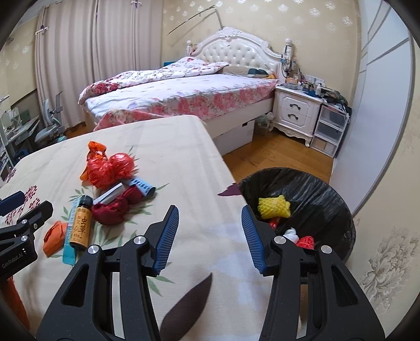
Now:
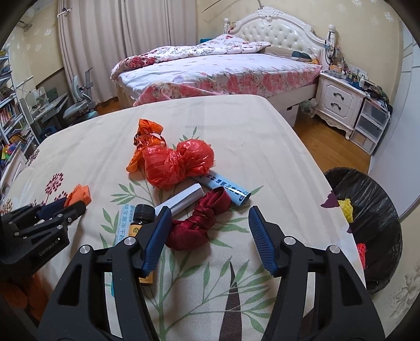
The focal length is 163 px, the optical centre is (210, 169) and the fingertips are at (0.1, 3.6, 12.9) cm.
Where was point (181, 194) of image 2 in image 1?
[109, 190]
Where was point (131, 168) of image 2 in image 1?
[84, 177]
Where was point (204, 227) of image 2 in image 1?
[120, 210]
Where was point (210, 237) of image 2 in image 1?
[125, 218]
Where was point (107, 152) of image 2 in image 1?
[69, 168]
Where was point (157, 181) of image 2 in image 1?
[94, 181]
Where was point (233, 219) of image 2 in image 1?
[142, 206]
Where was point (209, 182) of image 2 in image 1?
[130, 182]
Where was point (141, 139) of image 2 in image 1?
[89, 155]
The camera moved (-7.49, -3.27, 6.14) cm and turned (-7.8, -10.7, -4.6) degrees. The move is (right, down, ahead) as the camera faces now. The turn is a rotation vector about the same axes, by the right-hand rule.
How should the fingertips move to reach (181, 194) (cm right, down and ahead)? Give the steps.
Same point in image 1: (109, 190)
Lens distortion: too large to triangulate
Depth ≈ 15.6 cm
Right of the camera ≈ -2.9 cm
Down from the camera ≈ 2.5 cm
Offset = (right, down, depth) − fingertips = (-2.9, 2.5, 15.6) − (0.1, 3.6, 12.9) = (-3.0, -1.1, 2.7) cm
Between the fingers? no
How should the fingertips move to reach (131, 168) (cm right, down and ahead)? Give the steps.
Same point in image 1: (84, 177)
Lens distortion: large, but it has little effect on this depth
Without the rotation = (84, 177) rotated by (7.8, 10.7, 4.6) degrees = (127, 147)
Parallax in y = 147 − 168 = -21 px
Pixels from centre = 147 − 169 = -22 px
Depth = (focal length × move down − pixels from centre × move ahead) / parallax = (163 × (-3.27) − (-22) × 6.14) / (-21) = (-533.01 − (-135.08)) / (-21) = -397.93 / (-21) = 18.9 cm
Right of the camera ≈ -10.0 cm
Down from the camera ≈ -0.1 cm
Offset = (right, down, depth) − fingertips = (-10.0, -0.1, 18.9) − (0.1, 3.6, 12.9) = (-10.1, -3.7, 6.0) cm
Between the fingers? no
